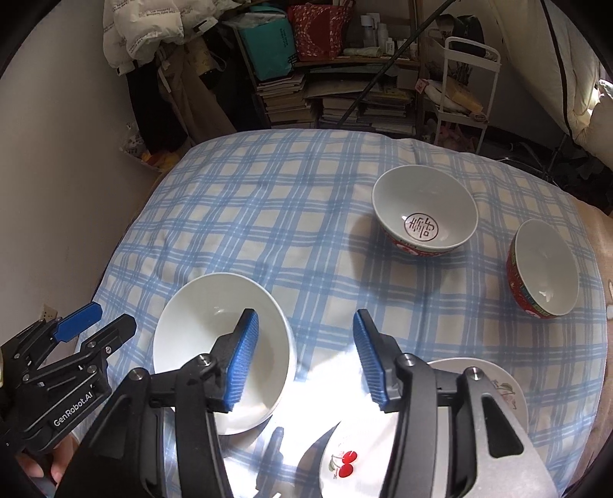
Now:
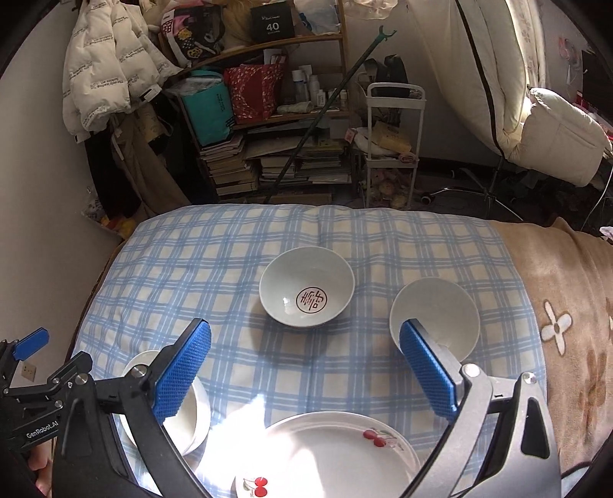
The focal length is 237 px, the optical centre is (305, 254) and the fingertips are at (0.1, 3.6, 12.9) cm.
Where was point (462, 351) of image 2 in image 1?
[561, 307]
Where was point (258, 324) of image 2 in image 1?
[360, 248]
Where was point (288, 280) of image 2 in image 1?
[396, 201]
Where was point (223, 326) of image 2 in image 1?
[313, 248]
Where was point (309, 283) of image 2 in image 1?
[418, 208]
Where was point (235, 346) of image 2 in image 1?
[332, 274]
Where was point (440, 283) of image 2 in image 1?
[550, 232]
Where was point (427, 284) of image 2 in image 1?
[538, 227]
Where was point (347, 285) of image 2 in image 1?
[466, 215]
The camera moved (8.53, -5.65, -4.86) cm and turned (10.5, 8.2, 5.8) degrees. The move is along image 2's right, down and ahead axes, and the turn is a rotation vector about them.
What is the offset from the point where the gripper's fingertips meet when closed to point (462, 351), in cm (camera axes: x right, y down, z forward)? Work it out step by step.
In image 1: (561, 307)
Lens distortion: too large to triangulate
Depth ~ 20.2 cm
Right of the camera ~ 17.3 cm
Down from the camera ~ 10.7 cm
Offset = (right, down, depth) - fingertips = (17.3, 10.7, 20.2) - (0.1, 3.6, 12.9) = (17.2, 7.1, 7.3) cm
If I closed now, would that point be between the fingertips? no
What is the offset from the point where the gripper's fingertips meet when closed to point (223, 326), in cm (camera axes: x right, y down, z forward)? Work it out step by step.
In image 1: (313, 248)
Lens distortion: too large to triangulate
Depth ~ 29.6 cm
Right of the camera ~ -11.1 cm
Down from the camera ~ 9.7 cm
Offset = (right, down, depth) - fingertips = (-11.1, 9.7, 29.6) - (0.1, 3.6, 12.9) = (-11.2, 6.1, 16.7) cm
If I closed now, would that point be between the fingertips? no
